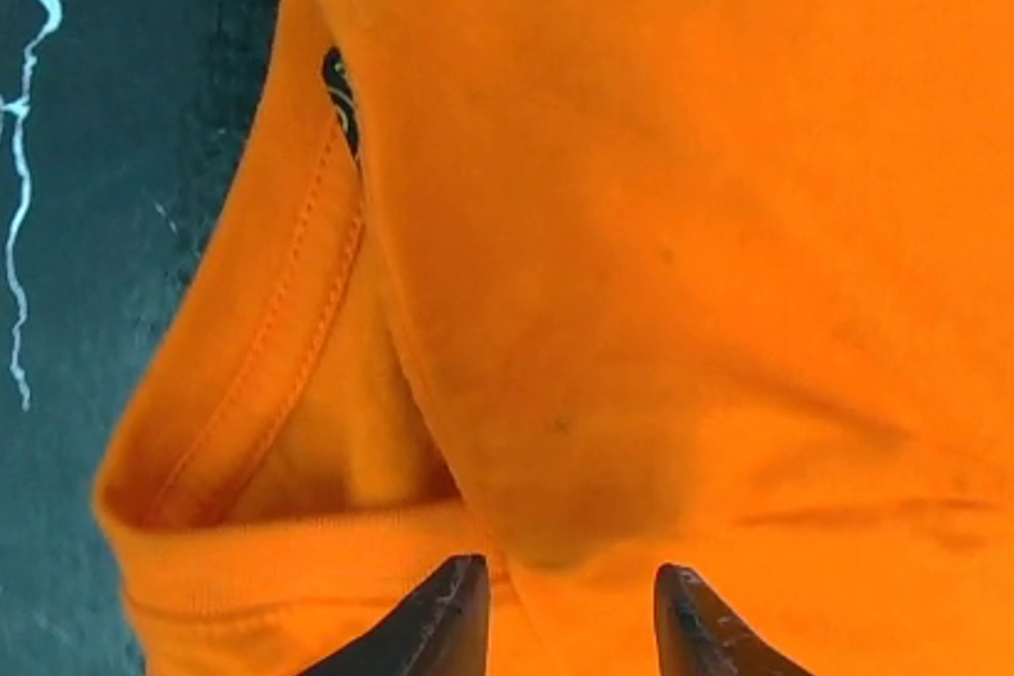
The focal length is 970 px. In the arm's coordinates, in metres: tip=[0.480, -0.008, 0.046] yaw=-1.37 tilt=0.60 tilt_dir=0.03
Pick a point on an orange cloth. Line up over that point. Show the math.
Orange cloth: at (862, 243)
Where the gripper would land: (559, 546)
Gap right in the image ≈ 0.051 m
Gap up in the image ≈ 0.052 m
Image right, in the arm's axes = (cos(yaw), sin(yaw)) = (cos(-1.37), sin(-1.37)) = (0.199, -0.980)
Image up, in the arm's axes = (-sin(yaw), cos(yaw)) = (0.980, 0.199)
Move = gap right * image right + gap up * image up = 0.051 * (0.199, -0.980) + 0.052 * (0.980, 0.199) = (0.061, -0.040) m
Goal = tip + move = (0.480, -0.008) + (0.061, -0.040) = (0.541, -0.048) m
Distance to move = sqrt(0.061^2 + (-0.040)^2) = 0.073 m
Lined up to begin with (within 0.02 m)? 0.073 >= 0.02, so no
